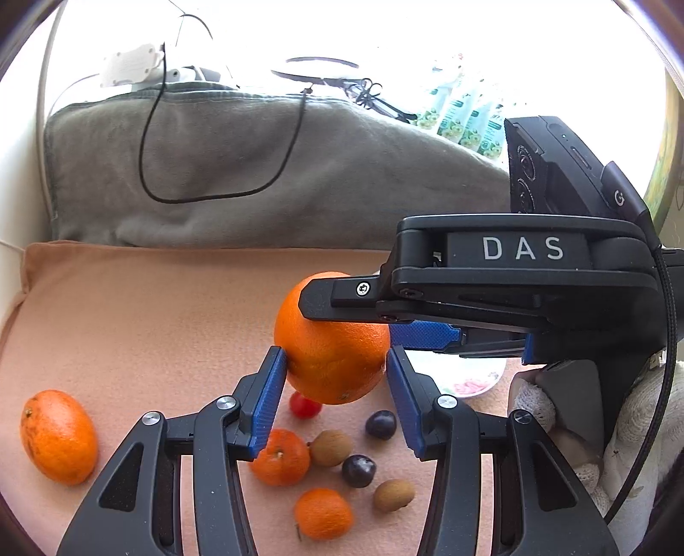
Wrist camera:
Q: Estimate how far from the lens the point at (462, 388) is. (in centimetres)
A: 20.5 cm
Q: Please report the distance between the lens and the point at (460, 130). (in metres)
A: 0.434 m
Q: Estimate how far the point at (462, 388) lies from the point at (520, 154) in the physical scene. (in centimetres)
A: 19.4 cm
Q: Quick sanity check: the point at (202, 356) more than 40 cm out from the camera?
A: No
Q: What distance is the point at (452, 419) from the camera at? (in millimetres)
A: 67 mm
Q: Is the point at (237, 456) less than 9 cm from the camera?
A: Yes
